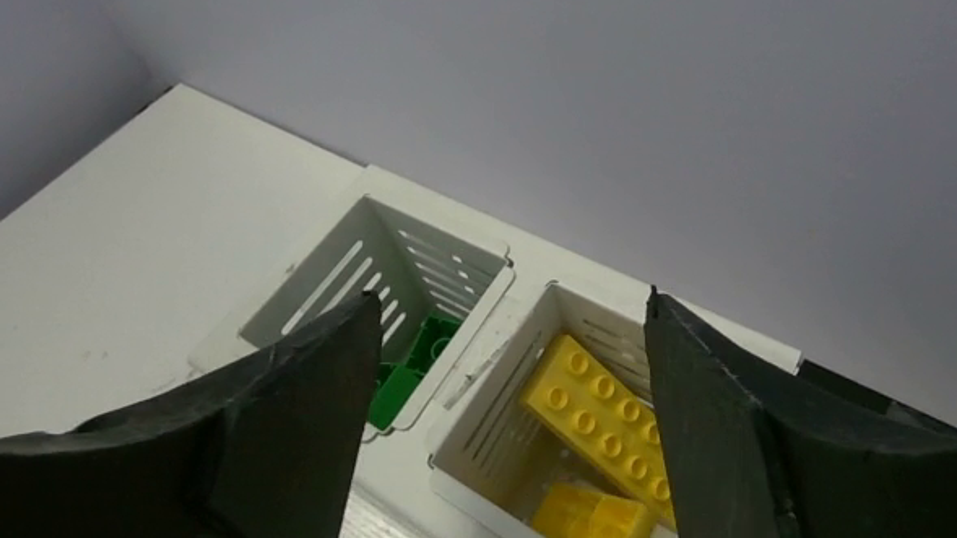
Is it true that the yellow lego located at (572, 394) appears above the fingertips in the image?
No.
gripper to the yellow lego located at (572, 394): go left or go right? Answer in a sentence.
To center on the yellow lego located at (572, 394), the arm must translate right.
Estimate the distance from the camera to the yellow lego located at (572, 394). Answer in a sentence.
The camera is separated from the yellow lego located at (572, 394) by 24.5 cm.
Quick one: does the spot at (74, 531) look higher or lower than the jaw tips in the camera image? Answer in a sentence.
In the camera image, the spot at (74, 531) appears lower than the jaw tips.
